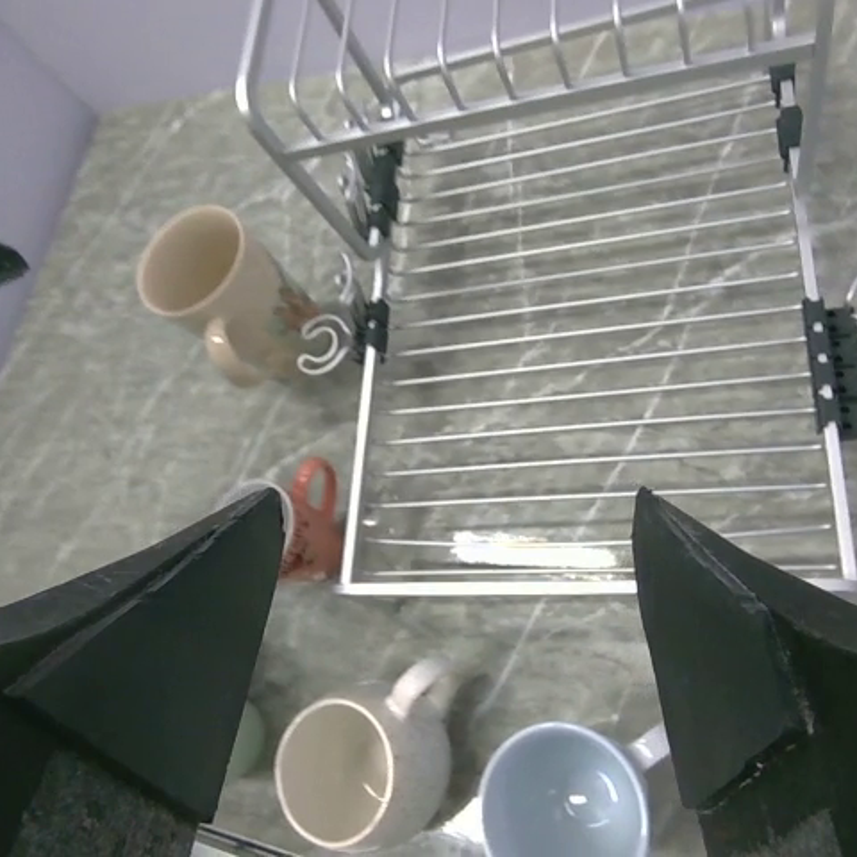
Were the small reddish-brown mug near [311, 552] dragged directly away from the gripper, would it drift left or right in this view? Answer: left
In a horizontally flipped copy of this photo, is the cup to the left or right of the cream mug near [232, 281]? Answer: left
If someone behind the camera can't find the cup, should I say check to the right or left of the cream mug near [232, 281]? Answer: right
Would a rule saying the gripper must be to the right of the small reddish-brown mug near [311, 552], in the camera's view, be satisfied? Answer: yes
